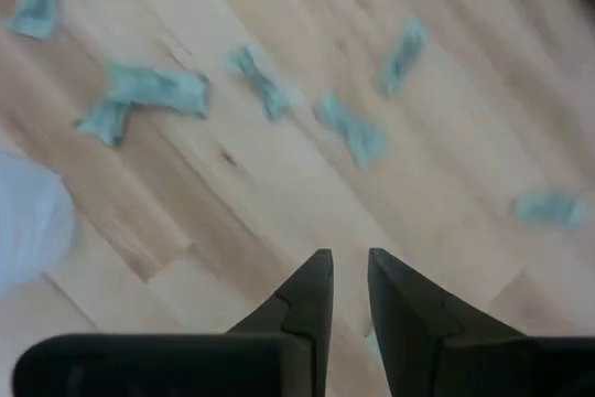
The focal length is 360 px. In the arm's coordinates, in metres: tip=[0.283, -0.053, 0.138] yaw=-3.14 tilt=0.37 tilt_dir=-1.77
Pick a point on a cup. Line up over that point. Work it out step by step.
Cup: pixel (8, 231)
Spot straight below the gripper: (315, 227)
Offset right in the image ≈ -0.150 m
Offset up in the image ≈ 0.004 m
Image right, in the arm's axes = (cos(yaw), sin(yaw)) = (cos(-3.14), sin(-3.14)) = (-1.000, -0.002)
Image up, in the arm's axes = (-sin(yaw), cos(yaw)) = (0.002, -1.000)
Move = offset right × image right + offset up × image up = -0.150 × (-1.000, -0.002) + 0.004 × (0.002, -1.000) = (0.150, -0.004) m
Target = tip + move = (0.283, -0.053) + (0.150, -0.004) = (0.433, -0.057) m
Distance to move = √(0.150² + (-0.004)²) = 0.150 m
Lined up before moving (within 0.02 m)? 0.150 ≥ 0.02, so no
